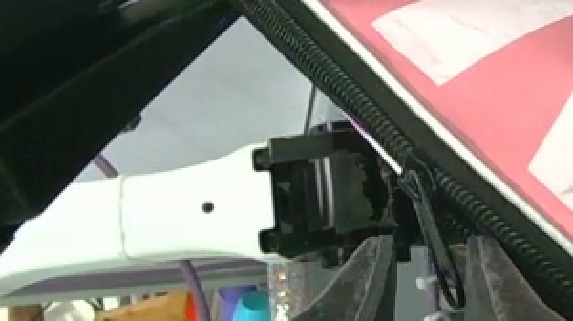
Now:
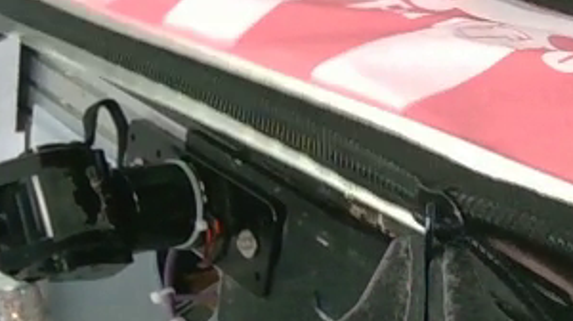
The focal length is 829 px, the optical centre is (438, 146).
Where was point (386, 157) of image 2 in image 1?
moved
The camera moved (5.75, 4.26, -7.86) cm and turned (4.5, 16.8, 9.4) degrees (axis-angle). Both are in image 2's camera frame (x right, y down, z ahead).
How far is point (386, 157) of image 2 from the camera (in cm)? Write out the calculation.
Same point in image 1: it moved, so can't triangulate
Depth ≈ 16.8 cm
